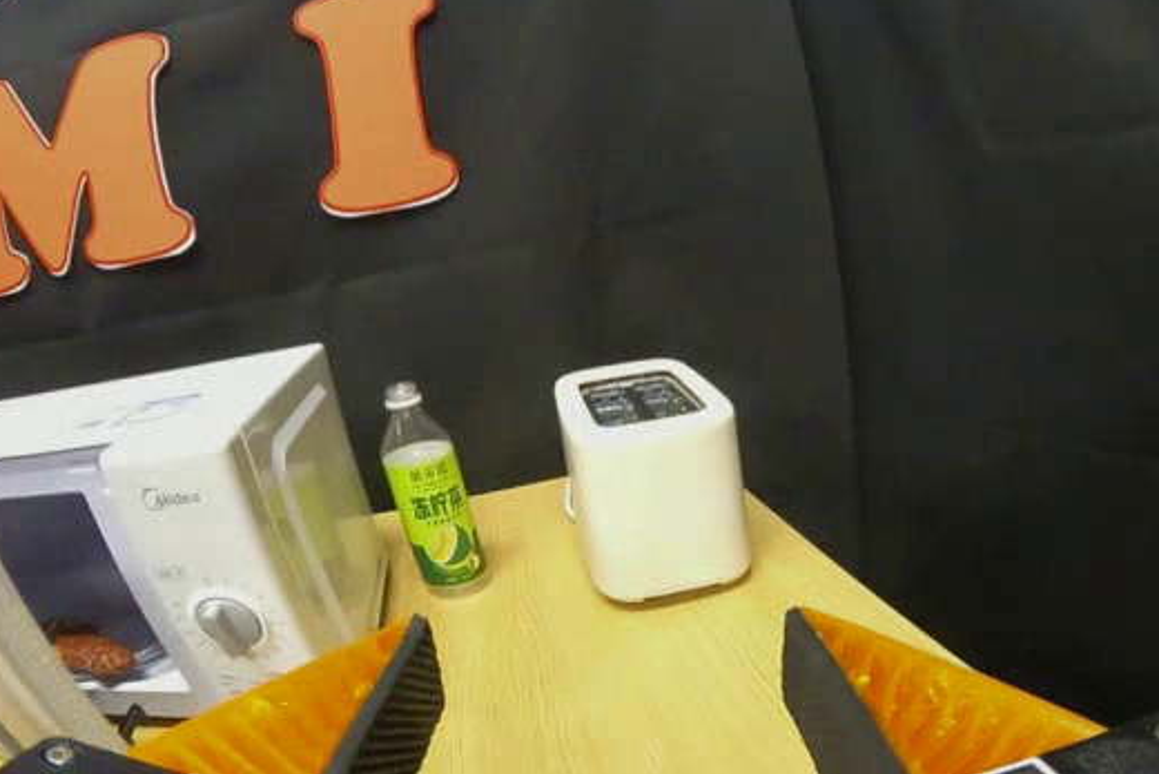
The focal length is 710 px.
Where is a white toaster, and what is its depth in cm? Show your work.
Location: (654, 478)
Edge pixels: (569, 493), (742, 468)
Span in the image = √((742 − 569)² + (493 − 468)²) = 175 px
True span ≈ 12.4 cm
Depth = focal length × true span ÷ span in the image = 710 × 12.4 ÷ 175 = 50.3 cm
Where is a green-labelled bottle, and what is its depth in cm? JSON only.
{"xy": [429, 514], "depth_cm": 54.8}
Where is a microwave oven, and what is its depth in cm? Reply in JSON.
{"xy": [143, 496], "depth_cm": 30.5}
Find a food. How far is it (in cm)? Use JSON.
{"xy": [88, 647], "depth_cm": 37.1}
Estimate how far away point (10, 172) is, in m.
0.697
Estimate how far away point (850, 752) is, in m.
0.092
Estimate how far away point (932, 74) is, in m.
0.752
